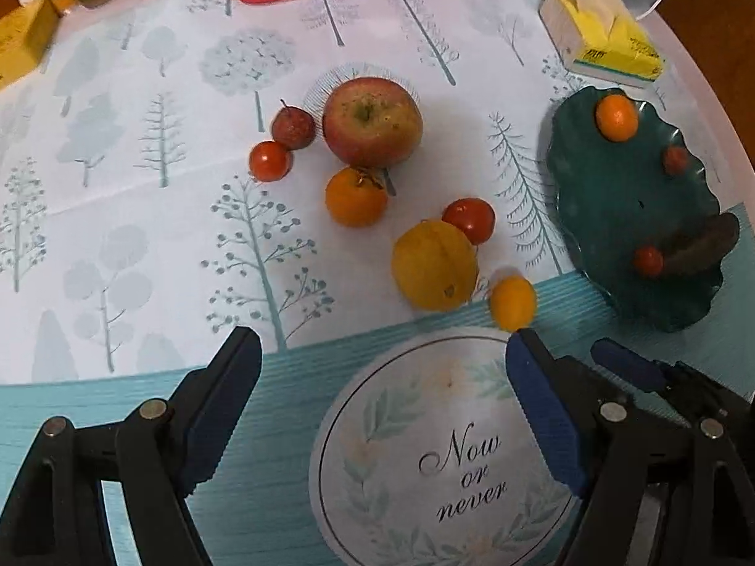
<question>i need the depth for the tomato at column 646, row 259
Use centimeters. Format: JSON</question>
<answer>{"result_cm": 25.7}</answer>
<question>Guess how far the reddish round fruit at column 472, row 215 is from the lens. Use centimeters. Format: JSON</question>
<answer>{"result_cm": 24.5}</answer>
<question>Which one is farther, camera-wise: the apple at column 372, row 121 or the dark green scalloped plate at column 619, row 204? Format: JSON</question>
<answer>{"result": "dark green scalloped plate"}</answer>
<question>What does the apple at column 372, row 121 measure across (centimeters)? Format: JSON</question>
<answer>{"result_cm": 6.4}</answer>
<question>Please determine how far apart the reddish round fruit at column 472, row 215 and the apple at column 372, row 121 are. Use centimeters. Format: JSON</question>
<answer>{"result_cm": 8.9}</answer>
